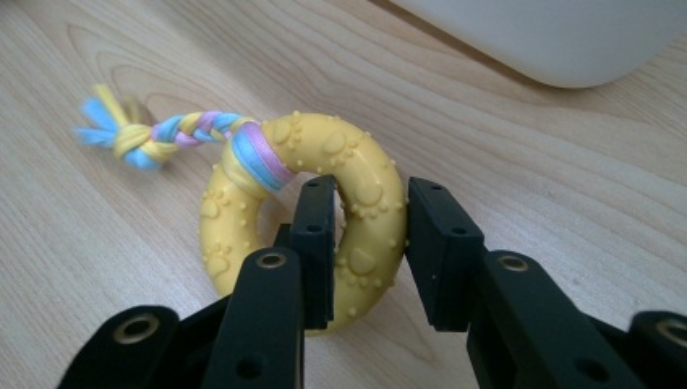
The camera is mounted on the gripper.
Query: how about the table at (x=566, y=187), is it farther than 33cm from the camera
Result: no
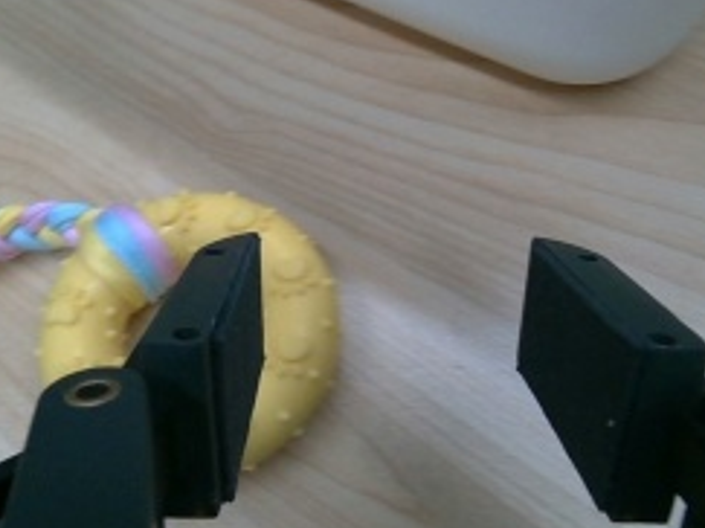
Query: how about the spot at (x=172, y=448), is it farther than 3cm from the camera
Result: yes
